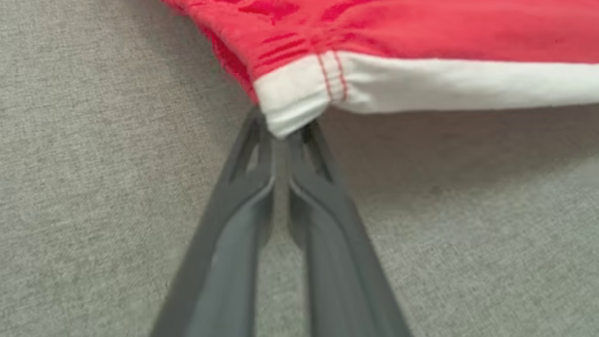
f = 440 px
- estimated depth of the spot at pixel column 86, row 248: 13 centimetres
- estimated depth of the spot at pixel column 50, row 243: 13 centimetres
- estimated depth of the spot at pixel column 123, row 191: 14 centimetres
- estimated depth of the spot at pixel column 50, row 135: 14 centimetres
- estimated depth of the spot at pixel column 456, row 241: 17 centimetres
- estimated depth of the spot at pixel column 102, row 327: 12 centimetres
